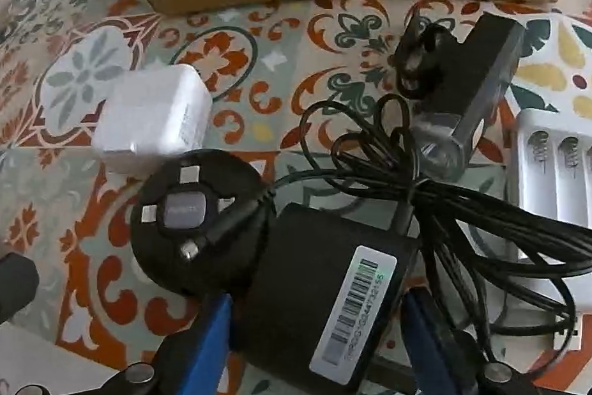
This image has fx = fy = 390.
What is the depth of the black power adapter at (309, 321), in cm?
11.0
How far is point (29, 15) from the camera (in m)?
0.267
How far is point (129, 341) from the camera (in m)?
0.141
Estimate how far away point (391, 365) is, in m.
0.119
